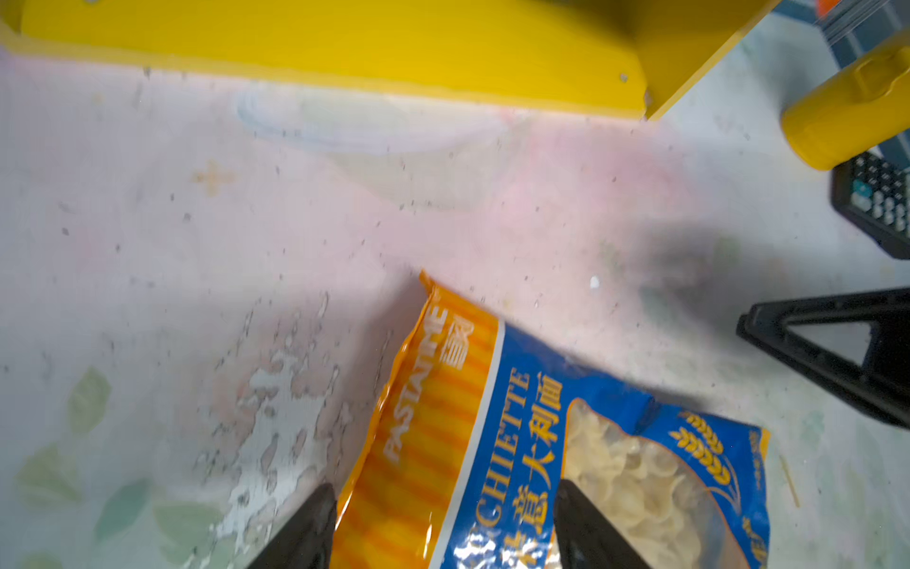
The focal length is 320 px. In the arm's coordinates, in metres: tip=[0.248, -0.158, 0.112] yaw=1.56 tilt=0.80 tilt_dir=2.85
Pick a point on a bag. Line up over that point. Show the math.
Bag: at (494, 419)
Going straight down, the gripper lands at: (401, 464)
Gap right in the picture ≈ 0.045 m
Gap up in the picture ≈ 0.018 m
Picture right, in the arm's axes = (cos(yaw), sin(yaw)) = (cos(1.56), sin(1.56)) = (0.011, 1.000)
Picture up, in the arm's axes = (-sin(yaw), cos(yaw)) = (-1.000, 0.011)
Move = gap right * picture right + gap up * picture up = 0.045 * (0.011, 1.000) + 0.018 * (-1.000, 0.011) = (-0.018, 0.045) m
Target = tip + move = (0.248, -0.158) + (-0.018, 0.045) = (0.230, -0.113) m
Length of the move = sqrt((-0.018)^2 + 0.045^2) = 0.048 m
Lined up before the move (within 0.02 m)? 0.048 >= 0.02, so no
